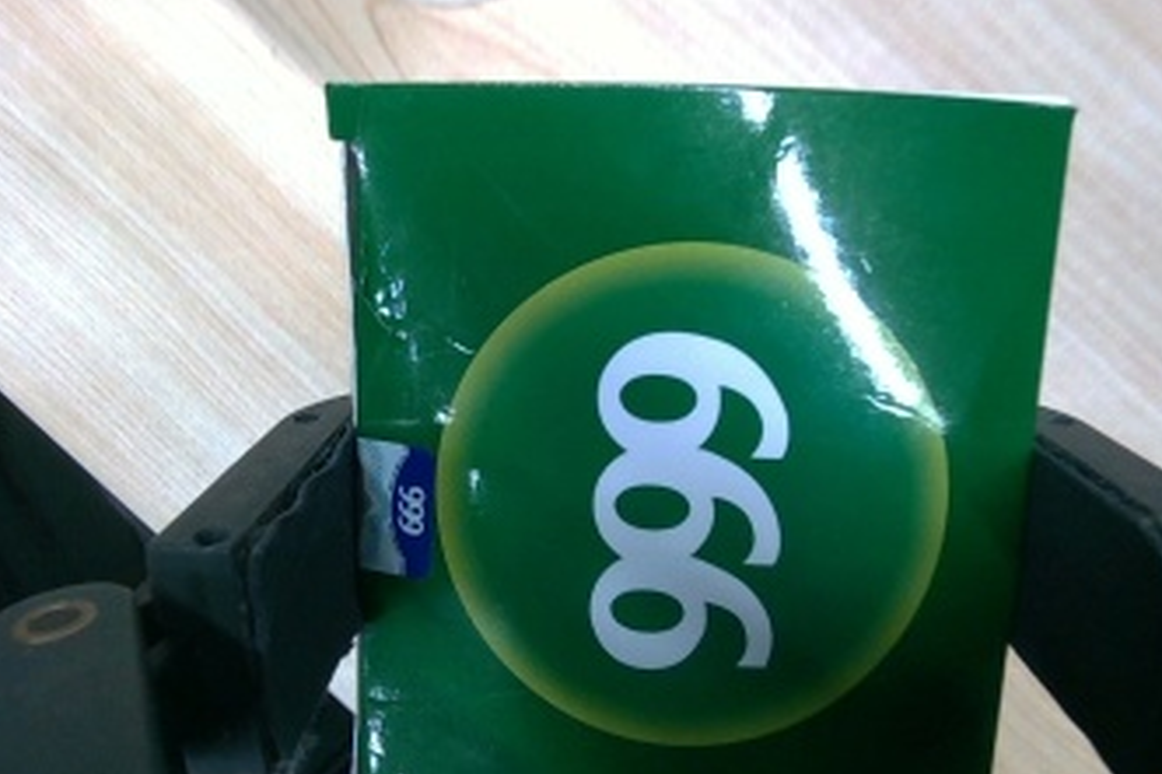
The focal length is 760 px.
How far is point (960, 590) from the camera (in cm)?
8.4
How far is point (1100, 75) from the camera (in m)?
0.167
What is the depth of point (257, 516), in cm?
6.7
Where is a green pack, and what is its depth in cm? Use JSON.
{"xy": [701, 285], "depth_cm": 7.9}
